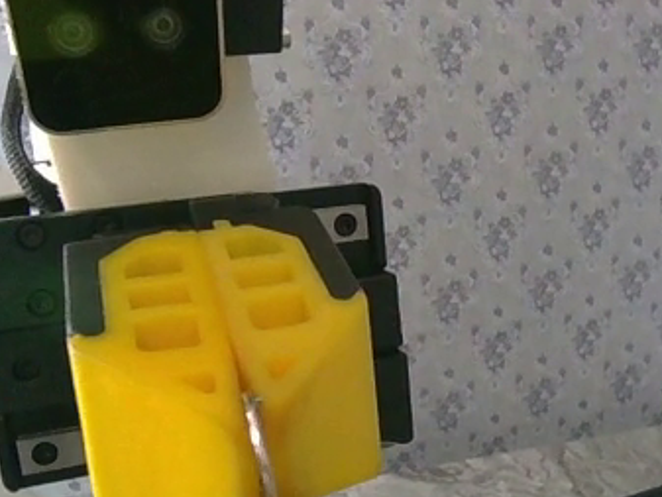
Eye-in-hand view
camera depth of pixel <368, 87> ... 0.755 m.
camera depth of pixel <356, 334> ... 0.126 m.
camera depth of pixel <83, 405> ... 0.118 m.
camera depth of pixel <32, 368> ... 0.171 m.
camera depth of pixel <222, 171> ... 0.185 m.
